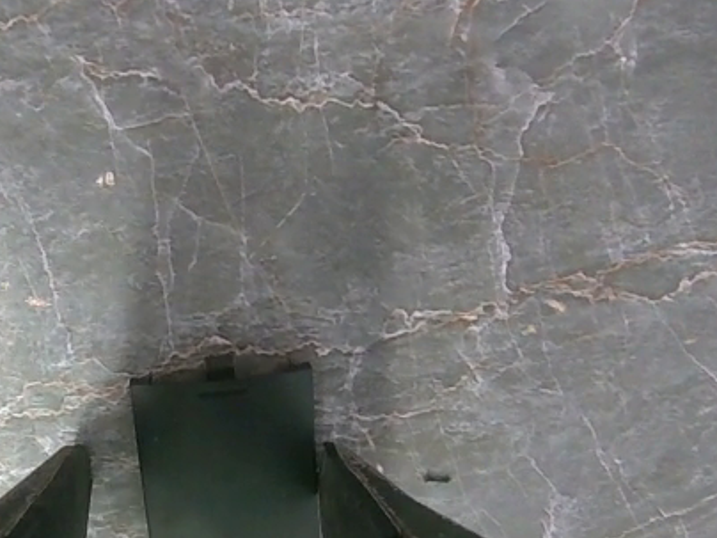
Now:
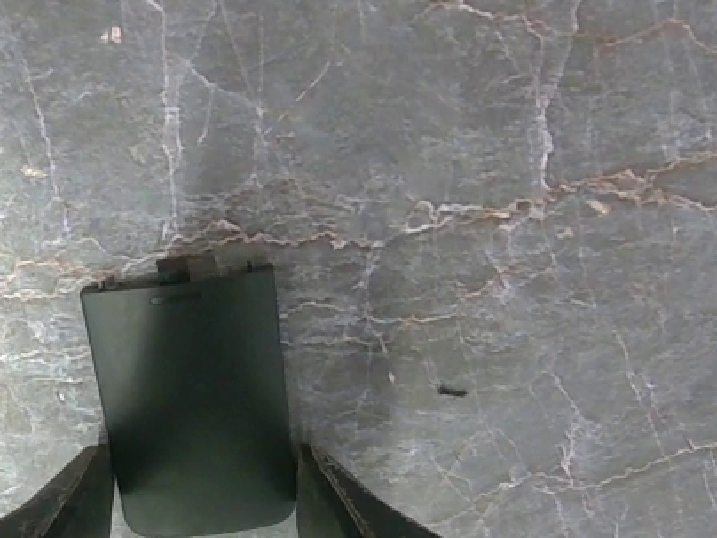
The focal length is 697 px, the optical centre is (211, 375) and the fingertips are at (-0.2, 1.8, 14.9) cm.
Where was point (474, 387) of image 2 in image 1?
[457, 473]
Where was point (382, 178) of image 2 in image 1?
[359, 291]
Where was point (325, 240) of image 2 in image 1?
[310, 349]
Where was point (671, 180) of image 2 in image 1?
[619, 278]
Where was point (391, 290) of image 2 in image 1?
[373, 390]
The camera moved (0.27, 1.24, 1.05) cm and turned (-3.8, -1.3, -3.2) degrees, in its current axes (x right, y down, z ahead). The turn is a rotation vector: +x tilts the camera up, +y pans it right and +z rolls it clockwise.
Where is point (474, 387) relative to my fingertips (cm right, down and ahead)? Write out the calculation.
Match in image 1: (457, 473)
Lens distortion: small
Without the rotation = (457, 473) rotated by (3.8, 1.3, 3.2) degrees = (468, 441)
Parallax in y = 441 - 387 = 54 px
Pixels from centre = 441 - 375 = 66 px
Depth = (focal length · move down - pixels from centre · move ahead) / parallax = (697 · 1.24 - 66 · 1.05) / 54 = (864.28 - 69.3) / 54 = 794.98 / 54 = 14.7 cm
Right of the camera = (x - centre x) · depth / focal length = (474 - 211) · 14.7 / 697 = 5.5 cm
Down from the camera = (y - centre y) · depth / focal length = (387 - 375) · 14.7 / 697 = 0.3 cm
From the fingertips = (right, down, depth) - fingertips = (5.5, 0.3, 14.7) - (-0.2, 1.8, 14.9) = (5.7, -1.5, -0.2) cm
Would the fingertips close on that exact spot? no
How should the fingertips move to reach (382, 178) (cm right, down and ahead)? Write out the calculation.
Match in image 1: (359, 291)
Lens distortion: small
Without the rotation = (359, 291) rotated by (3.8, 1.3, 3.2) degrees = (383, 252)
Parallax in y = 252 - 178 = 74 px
Pixels from centre = 252 - 375 = -123 px
Depth = (focal length · move down - pixels from centre · move ahead) / parallax = (697 · 1.24 - (-123) · 1.05) / 74 = (864.28 - (-129.15)) / 74 = 993.43 / 74 = 13.4 cm
Right of the camera = (x - centre x) · depth / focal length = (382 - 211) · 13.4 / 697 = 3.3 cm
Down from the camera = (y - centre y) · depth / focal length = (178 - 375) · 13.4 / 697 = -3.8 cm
From the fingertips = (right, down, depth) - fingertips = (3.3, -3.8, 13.4) - (-0.2, 1.8, 14.9) = (3.5, -5.6, -1.5) cm
Would the fingertips close on that exact spot? no
